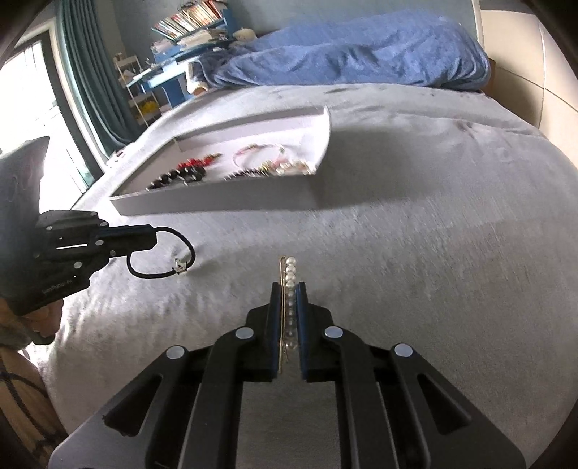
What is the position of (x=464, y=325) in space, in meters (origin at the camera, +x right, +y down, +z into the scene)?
(0.107, 0.053, 0.093)

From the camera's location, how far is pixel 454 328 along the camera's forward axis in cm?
9.5

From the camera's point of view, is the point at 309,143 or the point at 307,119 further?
the point at 307,119

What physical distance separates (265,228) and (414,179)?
156 millimetres

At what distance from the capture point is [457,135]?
25.2cm

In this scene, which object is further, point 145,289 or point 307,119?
point 307,119

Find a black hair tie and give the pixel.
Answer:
(163,252)

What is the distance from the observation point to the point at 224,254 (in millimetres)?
173

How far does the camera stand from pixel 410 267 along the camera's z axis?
0.430ft

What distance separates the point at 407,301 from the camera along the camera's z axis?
116 mm

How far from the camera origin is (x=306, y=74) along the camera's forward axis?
0.740 m

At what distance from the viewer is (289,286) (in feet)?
0.405

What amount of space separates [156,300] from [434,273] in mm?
207

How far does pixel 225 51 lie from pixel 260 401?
145.8 centimetres

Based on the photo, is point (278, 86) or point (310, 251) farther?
point (278, 86)

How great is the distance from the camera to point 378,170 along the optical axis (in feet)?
0.699

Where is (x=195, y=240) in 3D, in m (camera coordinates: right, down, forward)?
(-0.084, 0.003, 0.193)

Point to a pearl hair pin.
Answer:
[290,274]

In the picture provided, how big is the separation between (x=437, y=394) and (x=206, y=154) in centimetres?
38.8

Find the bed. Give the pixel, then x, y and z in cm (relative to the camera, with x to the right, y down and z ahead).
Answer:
(415, 217), at (10.6, -1.6, 15.9)
